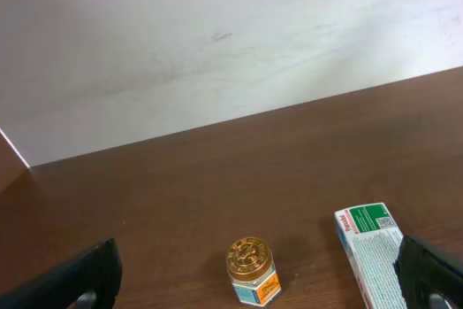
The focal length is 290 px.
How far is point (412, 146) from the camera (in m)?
0.410
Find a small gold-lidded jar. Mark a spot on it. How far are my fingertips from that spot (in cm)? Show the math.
Where the fingertips would meet: at (258, 252), depth: about 9.5 cm
Small gold-lidded jar: at (252, 270), depth: about 23.3 cm
Forward = object depth - fingertip depth = 23.3 - 9.5 = 13.8 cm
Right of the fingertips: about -0.7 cm
Down from the fingertips: about 6.3 cm
Straight-line distance = sqrt(forward^2 + right^2 + down^2) = sqrt(13.8^2 + (-0.7)^2 + 6.3^2) = 15.2 cm
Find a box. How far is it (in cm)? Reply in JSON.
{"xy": [369, 233], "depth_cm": 26.3}
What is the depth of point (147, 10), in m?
0.528
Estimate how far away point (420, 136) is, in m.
0.425
